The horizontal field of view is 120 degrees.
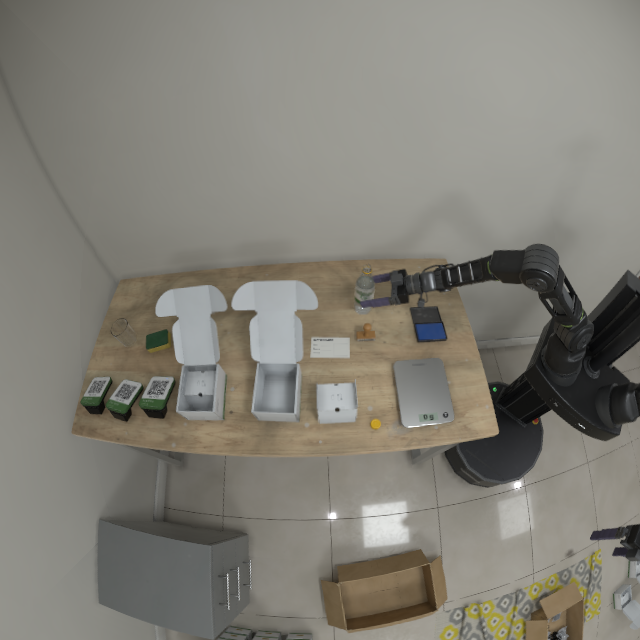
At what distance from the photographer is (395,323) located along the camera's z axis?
104.4cm

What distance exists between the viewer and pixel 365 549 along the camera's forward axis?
129.4 cm

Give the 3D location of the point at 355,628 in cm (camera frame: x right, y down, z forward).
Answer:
(16.9, 147.2, 92.0)

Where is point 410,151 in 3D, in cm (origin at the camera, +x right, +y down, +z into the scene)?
(28.5, -53.0, 83.4)

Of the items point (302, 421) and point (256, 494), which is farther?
point (256, 494)

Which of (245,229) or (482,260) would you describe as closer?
(482,260)

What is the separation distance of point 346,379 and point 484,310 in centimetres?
109.2

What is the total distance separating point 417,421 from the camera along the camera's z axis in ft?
2.721

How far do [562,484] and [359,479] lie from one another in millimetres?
1376

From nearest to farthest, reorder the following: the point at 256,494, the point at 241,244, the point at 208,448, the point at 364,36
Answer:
the point at 364,36 → the point at 208,448 → the point at 241,244 → the point at 256,494

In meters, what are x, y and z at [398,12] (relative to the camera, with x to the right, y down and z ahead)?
(0.197, -0.773, 0.471)

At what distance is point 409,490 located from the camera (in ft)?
4.808

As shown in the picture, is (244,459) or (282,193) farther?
(244,459)

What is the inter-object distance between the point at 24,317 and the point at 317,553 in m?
1.702

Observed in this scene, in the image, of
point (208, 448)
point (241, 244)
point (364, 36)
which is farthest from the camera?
point (241, 244)

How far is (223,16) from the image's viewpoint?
467mm

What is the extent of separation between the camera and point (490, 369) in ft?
6.049

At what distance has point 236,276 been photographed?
120.1cm

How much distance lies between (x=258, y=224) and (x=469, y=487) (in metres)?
1.745

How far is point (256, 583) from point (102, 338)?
146.1cm

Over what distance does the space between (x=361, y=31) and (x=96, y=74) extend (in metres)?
0.758

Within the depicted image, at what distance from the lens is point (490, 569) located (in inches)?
44.38

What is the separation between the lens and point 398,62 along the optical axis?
0.596 meters
